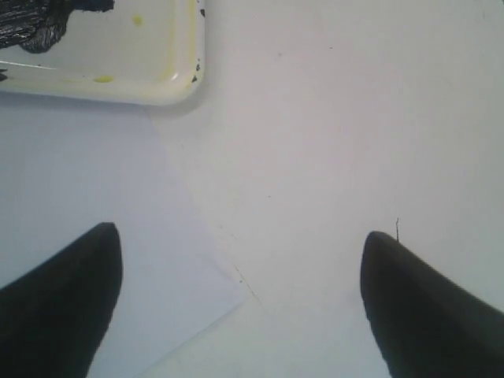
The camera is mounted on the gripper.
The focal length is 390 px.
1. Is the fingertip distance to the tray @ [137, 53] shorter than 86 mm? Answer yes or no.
No.
